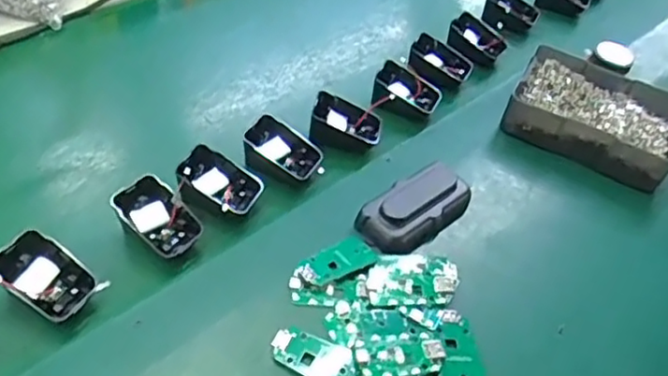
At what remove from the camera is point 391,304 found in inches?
18.86

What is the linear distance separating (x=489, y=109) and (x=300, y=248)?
0.28 metres

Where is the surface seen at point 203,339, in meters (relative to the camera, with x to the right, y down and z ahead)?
(-0.093, 0.107, 0.452)

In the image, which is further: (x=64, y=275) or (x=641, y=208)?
(x=641, y=208)

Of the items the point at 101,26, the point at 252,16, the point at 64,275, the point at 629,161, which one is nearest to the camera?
the point at 64,275

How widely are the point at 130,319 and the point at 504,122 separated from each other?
40.1 cm

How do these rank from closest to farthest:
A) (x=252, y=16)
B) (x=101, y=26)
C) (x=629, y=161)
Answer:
(x=629, y=161), (x=101, y=26), (x=252, y=16)

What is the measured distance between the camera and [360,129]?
0.62m

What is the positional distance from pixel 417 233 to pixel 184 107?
52.1cm

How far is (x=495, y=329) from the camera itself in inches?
19.17

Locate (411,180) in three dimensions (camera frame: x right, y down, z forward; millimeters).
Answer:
(67, -7, 548)

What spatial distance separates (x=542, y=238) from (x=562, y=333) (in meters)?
0.11

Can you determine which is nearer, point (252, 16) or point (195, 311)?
point (195, 311)

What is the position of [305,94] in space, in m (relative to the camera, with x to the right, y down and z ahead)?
(-0.030, -0.098, 0.652)

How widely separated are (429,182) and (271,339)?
19.2 centimetres

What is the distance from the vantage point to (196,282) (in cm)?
48.9

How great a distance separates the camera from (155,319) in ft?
1.50

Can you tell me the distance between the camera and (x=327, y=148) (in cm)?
59.5

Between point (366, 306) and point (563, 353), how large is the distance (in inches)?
6.11

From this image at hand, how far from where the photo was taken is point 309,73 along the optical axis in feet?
2.27

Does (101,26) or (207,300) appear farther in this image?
(101,26)

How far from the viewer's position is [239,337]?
1.495ft

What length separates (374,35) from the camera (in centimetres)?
76.2
